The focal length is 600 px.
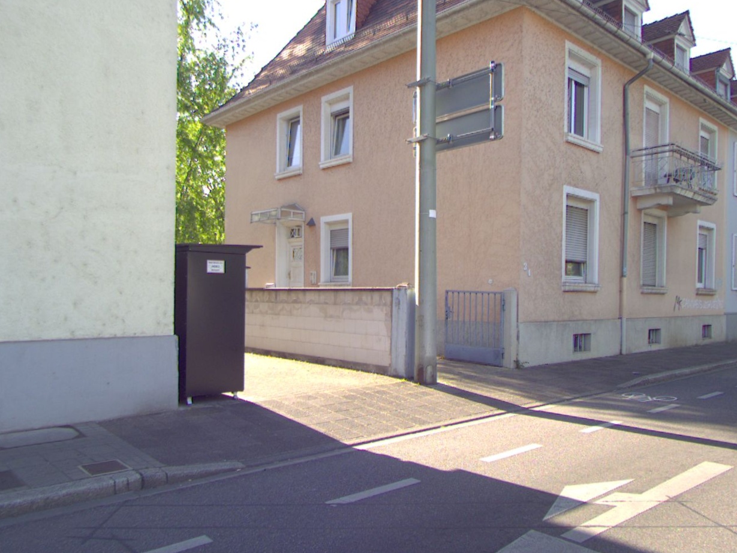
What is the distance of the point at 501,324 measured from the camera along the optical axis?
12.6 m

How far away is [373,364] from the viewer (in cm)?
1045

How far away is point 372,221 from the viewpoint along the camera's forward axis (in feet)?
50.8

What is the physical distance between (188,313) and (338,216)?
9.59 meters

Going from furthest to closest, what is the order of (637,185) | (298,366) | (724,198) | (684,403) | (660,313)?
(724,198), (660,313), (637,185), (298,366), (684,403)

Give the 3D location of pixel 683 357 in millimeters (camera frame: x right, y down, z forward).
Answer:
(7452, 1859, 14706)

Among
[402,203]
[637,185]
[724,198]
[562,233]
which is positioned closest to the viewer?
[562,233]

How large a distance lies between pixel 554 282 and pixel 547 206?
1606mm

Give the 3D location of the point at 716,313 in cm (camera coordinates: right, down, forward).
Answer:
(1133, 117, 2037)

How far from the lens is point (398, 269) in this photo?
48.6 feet

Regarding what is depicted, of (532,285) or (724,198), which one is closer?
(532,285)

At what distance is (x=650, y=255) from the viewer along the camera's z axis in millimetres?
17354

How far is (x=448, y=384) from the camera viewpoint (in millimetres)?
9644

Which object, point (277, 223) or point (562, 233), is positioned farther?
point (277, 223)

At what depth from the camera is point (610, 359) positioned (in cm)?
1366

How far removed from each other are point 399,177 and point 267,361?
5956mm

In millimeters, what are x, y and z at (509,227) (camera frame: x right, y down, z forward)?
(2904, -981, 12660)

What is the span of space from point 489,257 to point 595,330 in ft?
11.7

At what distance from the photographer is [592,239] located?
14830 mm

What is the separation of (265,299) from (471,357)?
4.56m

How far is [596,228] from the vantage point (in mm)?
14793

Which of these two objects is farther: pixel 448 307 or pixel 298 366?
pixel 448 307

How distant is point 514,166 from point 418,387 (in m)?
5.59
